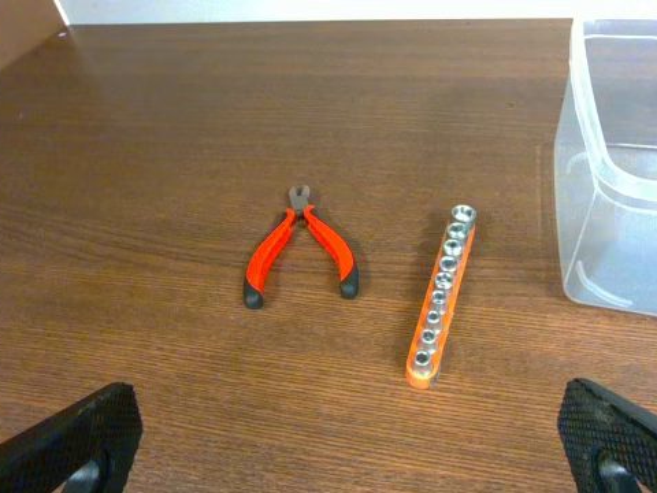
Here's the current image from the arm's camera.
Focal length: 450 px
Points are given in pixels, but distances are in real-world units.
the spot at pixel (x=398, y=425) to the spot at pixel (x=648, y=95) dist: 0.29 m.
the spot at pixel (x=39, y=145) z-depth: 0.44 m.
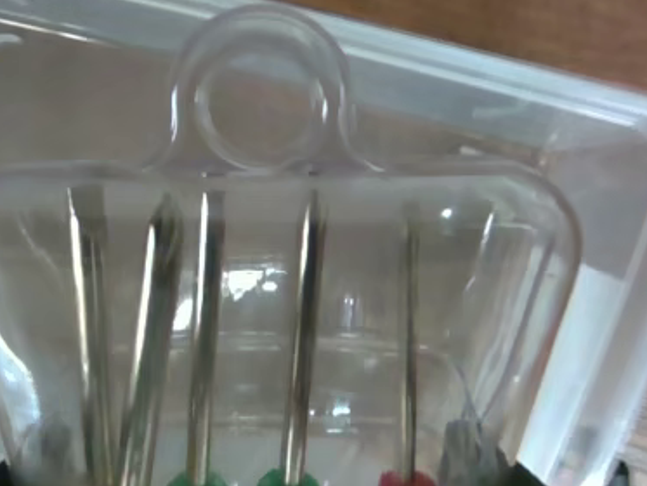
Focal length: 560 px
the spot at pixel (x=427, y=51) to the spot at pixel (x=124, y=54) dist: 0.14 m.
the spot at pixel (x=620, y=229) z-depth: 0.27 m.
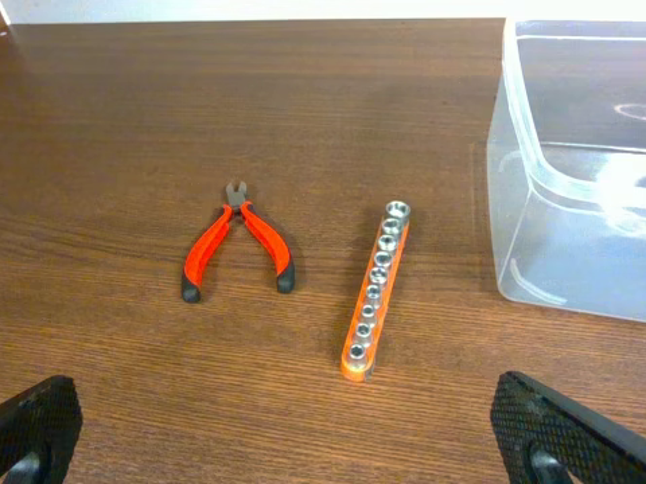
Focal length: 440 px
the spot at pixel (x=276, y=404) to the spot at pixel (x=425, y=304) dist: 0.11 m.
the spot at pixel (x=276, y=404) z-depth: 0.23 m.
